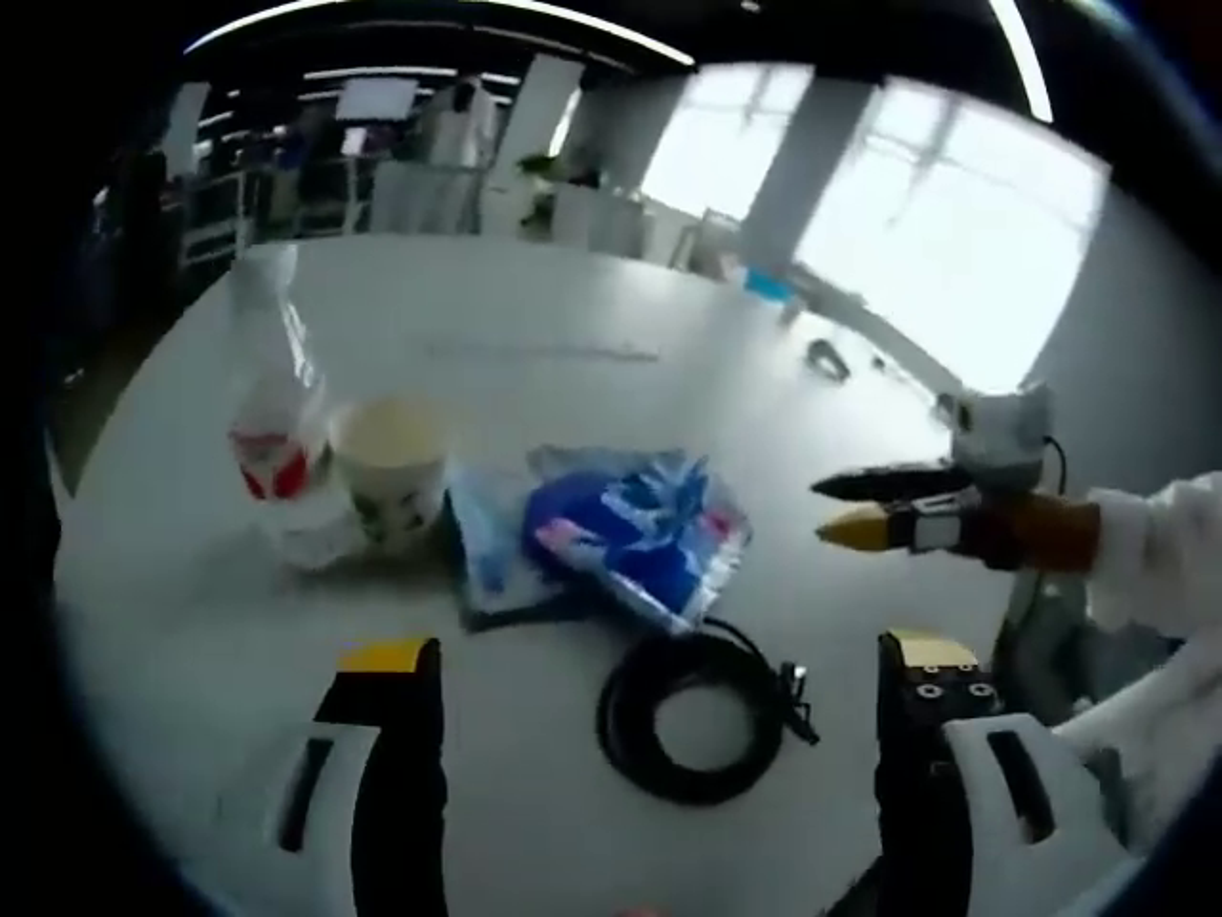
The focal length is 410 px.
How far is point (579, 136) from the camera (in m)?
3.965
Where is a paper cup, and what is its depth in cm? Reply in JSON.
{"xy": [388, 440], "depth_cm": 17.8}
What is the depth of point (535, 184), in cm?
280.3
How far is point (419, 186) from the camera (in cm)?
99.7
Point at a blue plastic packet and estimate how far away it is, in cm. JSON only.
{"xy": [659, 530], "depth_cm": 25.3}
